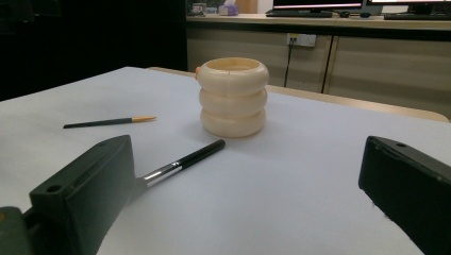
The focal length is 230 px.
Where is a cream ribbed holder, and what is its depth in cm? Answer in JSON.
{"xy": [232, 78], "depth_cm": 29.3}
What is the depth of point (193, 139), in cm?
33.9
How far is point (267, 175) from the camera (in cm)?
26.8
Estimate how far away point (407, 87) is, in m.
1.273
